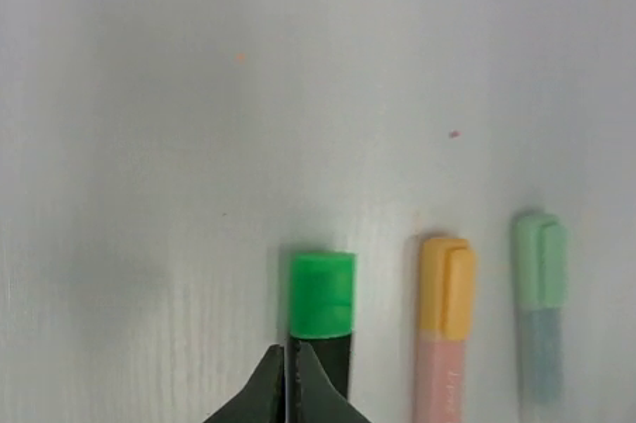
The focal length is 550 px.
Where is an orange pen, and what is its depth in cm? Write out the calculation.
Position in the image: (448, 256)
Opposite edges: (417, 347), (465, 349)
Size in pixels = sqrt((465 - 417)^2 + (349 - 347)^2) = 48 px
Physical size ≈ 2.2 cm
Depth = focal length * physical size / size in pixels = 550 * 2.2 / 48 = 25.2 cm
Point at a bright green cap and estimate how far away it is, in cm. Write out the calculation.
Position in the image: (322, 273)
Opposite edges: (320, 338), (323, 252)
Size in pixels = sqrt((323 - 320)^2 + (338 - 252)^2) = 86 px
Physical size ≈ 3.4 cm
Depth = focal length * physical size / size in pixels = 550 * 3.4 / 86 = 21.7 cm
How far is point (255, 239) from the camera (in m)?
0.21
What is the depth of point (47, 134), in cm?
17.8
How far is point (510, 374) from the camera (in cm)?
28.9
